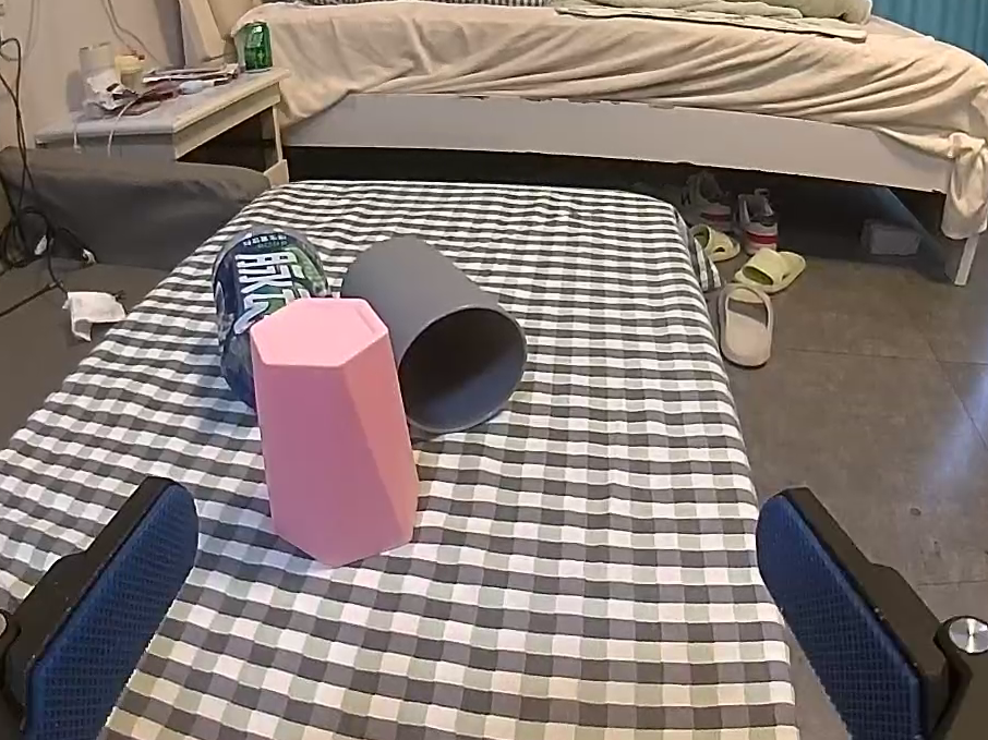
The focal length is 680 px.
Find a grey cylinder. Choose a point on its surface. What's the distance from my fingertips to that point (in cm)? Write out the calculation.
Where the fingertips would meet: at (485, 477), depth ~ 12.9 cm
Grey cylinder: at (459, 349), depth ~ 37.3 cm
Ahead = object depth - fingertip depth = 37.3 - 12.9 = 24.4 cm
Right of the fingertips ~ -1.3 cm
Down from the fingertips ~ -0.5 cm
Straight-line distance = sqrt(ahead**2 + right**2 + down**2) = sqrt(24.4**2 + (-1.3)**2 + (-0.5)**2) = 24.4 cm
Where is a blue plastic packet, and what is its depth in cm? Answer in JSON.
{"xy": [265, 270], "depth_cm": 35.3}
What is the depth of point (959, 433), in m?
1.010
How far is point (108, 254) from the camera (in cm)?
96.9
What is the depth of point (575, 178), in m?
1.942
